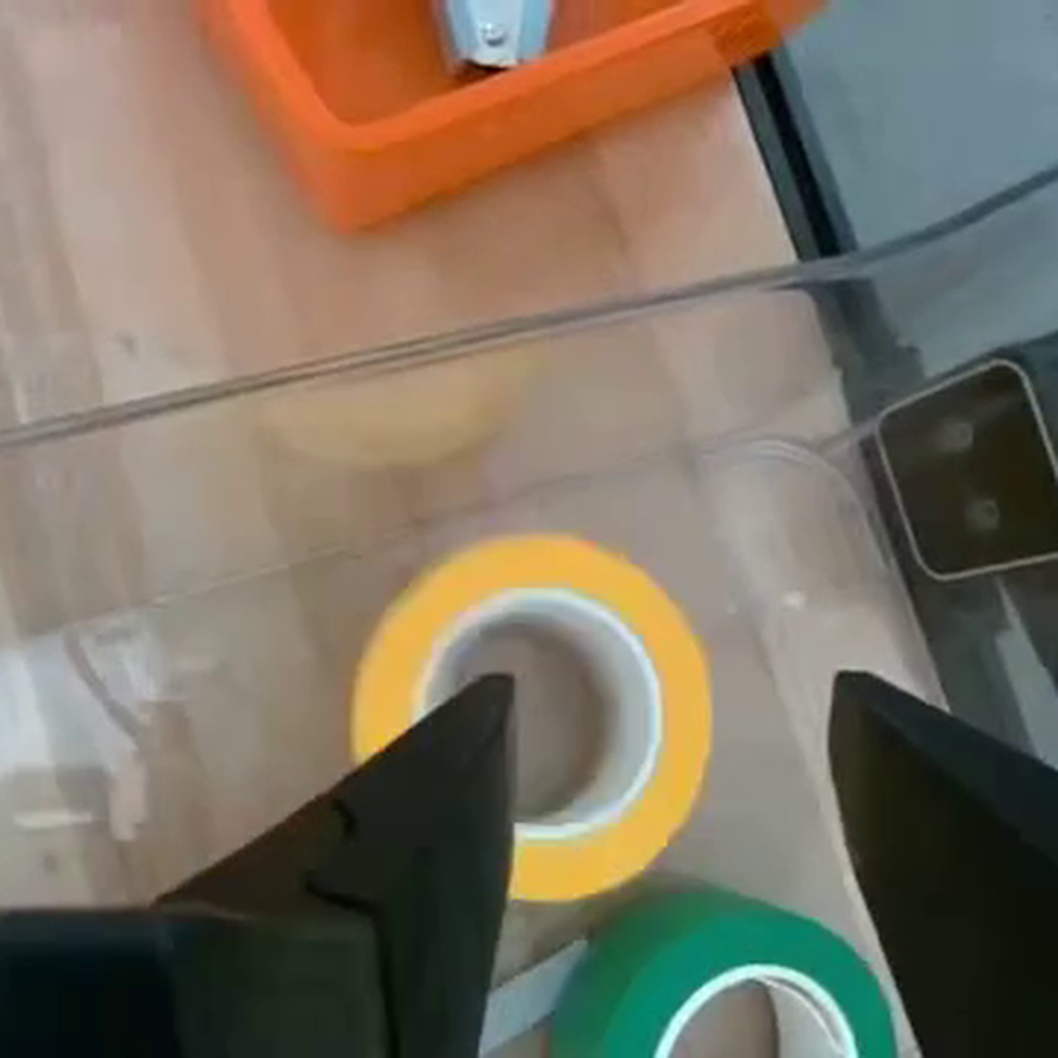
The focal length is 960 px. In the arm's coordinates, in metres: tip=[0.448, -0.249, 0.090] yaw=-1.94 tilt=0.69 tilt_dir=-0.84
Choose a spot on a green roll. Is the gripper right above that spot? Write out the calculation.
Green roll: at (700, 941)
Where the gripper would land: (479, 739)
Offset right in the image: about 0.035 m
Offset up in the image: about -0.036 m
Image right, in the arm's axes = (cos(yaw), sin(yaw)) = (cos(-1.94), sin(-1.94)) = (-0.361, -0.933)
Image up, in the arm's axes = (-sin(yaw), cos(yaw)) = (0.933, -0.361)
Move = offset right * image right + offset up * image up = 0.035 * (-0.361, -0.933) + (-0.036) * (0.933, -0.361) = (-0.046, -0.020) m
Target = tip + move = (0.448, -0.249) + (-0.046, -0.020) = (0.402, -0.269) m
Length of the move = sqrt((-0.046)^2 + (-0.020)^2) = 0.050 m
Lined up (within 0.02 m)? 0.050 >= 0.02, so no
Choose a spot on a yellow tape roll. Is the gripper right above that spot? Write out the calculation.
Yellow tape roll: at (545, 583)
Where the gripper would land: (479, 739)
Offset right in the image: about 0.008 m
Offset up in the image: about 0.029 m
Image right, in the arm's axes = (cos(yaw), sin(yaw)) = (cos(-1.94), sin(-1.94)) = (-0.361, -0.933)
Image up, in the arm's axes = (-sin(yaw), cos(yaw)) = (0.933, -0.361)
Move = offset right * image right + offset up * image up = 0.008 * (-0.361, -0.933) + 0.029 * (0.933, -0.361) = (0.024, -0.018) m
Target = tip + move = (0.448, -0.249) + (0.024, -0.018) = (0.472, -0.267) m
Length of the move = sqrt(0.024^2 + (-0.018)^2) = 0.030 m
Lined up (within 0.02 m)? 0.030 >= 0.02, so no
